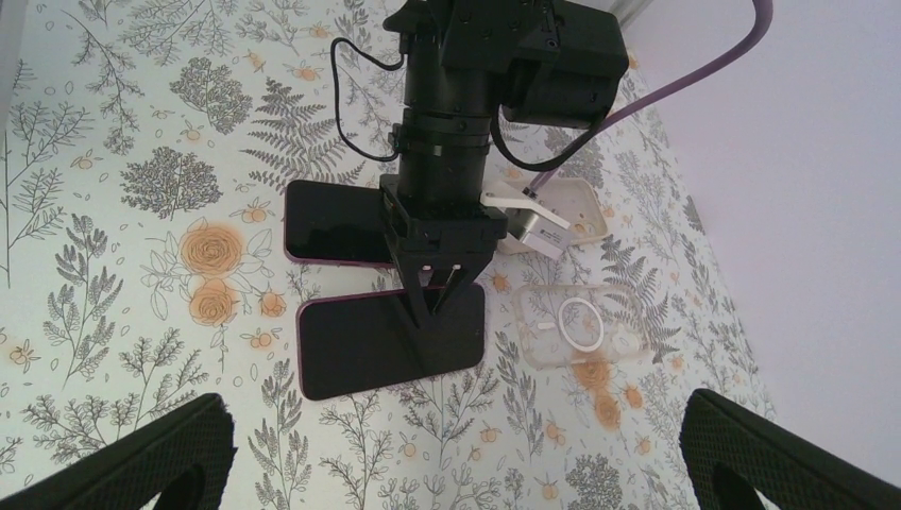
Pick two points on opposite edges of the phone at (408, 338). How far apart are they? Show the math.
Real size ≈ 15.1 cm
Edges: (299, 352), (484, 330)
Size in pixels = sqrt((484 - 299)^2 + (352 - 330)^2) = 186 px
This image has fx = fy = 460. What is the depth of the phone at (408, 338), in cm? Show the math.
Distance = focal length * real size / size in pixels = 460 * 15.1 / 186 = 37.3 cm
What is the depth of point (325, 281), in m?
0.35
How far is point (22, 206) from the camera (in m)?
0.29
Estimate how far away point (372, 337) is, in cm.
34.8
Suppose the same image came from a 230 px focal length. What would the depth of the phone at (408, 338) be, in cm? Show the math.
Distance = focal length * real size / size in pixels = 230 * 15.1 / 186 = 18.7 cm
